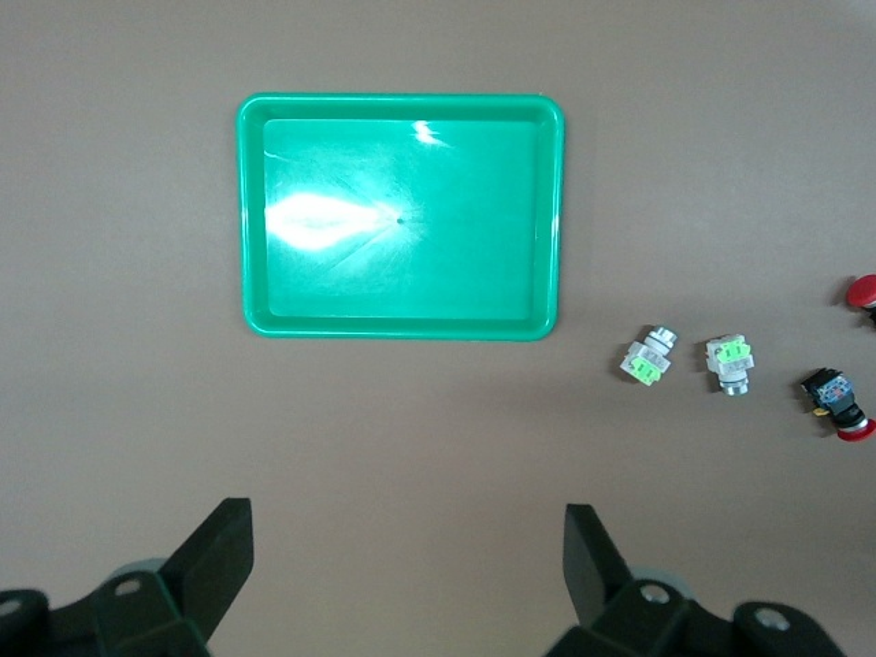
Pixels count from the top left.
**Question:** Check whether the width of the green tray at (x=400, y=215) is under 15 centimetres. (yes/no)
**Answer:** no

